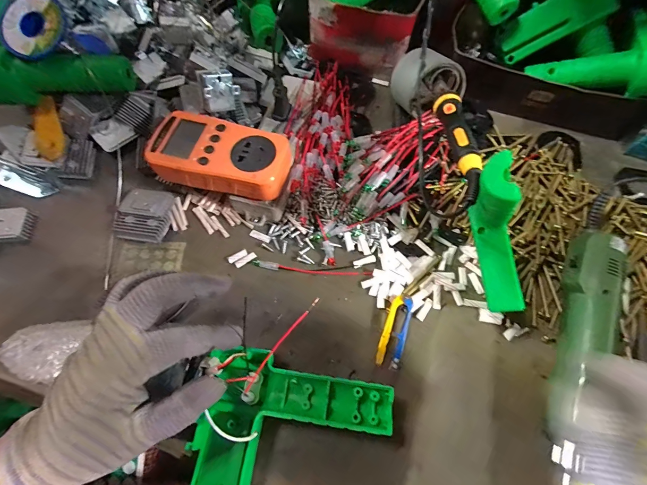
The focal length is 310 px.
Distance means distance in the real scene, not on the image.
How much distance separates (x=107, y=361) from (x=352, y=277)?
0.21 m

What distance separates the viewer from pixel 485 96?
0.41 m

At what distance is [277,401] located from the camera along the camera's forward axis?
25.0cm

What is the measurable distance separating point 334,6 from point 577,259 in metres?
0.37

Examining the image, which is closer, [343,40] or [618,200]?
[618,200]

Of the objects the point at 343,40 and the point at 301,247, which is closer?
the point at 301,247

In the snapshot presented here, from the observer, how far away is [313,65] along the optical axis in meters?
0.40

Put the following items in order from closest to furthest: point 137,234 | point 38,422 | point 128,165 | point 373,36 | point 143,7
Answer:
point 38,422
point 137,234
point 128,165
point 373,36
point 143,7

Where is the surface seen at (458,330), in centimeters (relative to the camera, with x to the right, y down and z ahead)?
(12.8, 8.4, 29.8)

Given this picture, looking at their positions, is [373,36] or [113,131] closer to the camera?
[113,131]

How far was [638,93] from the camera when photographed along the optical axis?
33.7 cm

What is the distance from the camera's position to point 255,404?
0.25 m

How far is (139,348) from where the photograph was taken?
0.19 metres

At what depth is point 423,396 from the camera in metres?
0.27

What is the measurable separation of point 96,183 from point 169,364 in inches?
10.03

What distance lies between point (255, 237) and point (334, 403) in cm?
17.4

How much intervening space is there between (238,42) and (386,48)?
181mm

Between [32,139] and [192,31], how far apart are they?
0.661ft

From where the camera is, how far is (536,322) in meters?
0.30

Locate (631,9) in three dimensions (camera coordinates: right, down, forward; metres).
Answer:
(0.356, -0.269, 0.361)

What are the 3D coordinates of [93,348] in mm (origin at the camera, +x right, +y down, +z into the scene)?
(-143, 66, 195)

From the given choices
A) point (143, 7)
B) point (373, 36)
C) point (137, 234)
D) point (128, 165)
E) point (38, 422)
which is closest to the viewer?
point (38, 422)

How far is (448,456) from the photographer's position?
25.5cm
